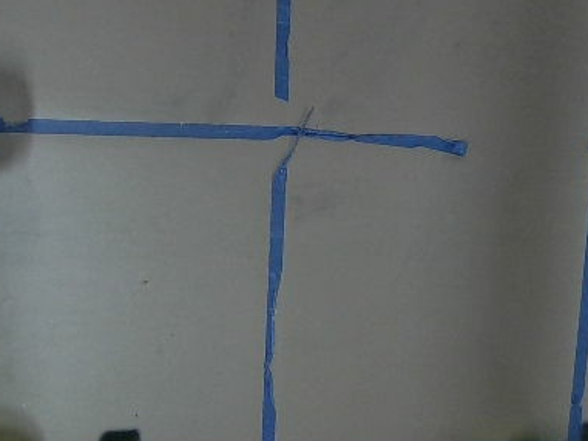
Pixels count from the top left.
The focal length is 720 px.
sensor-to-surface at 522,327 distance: 21 inches
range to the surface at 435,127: 20 inches
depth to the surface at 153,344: 20 inches
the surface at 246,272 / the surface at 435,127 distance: 7 inches
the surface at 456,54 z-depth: 20 inches
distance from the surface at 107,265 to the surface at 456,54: 11 inches
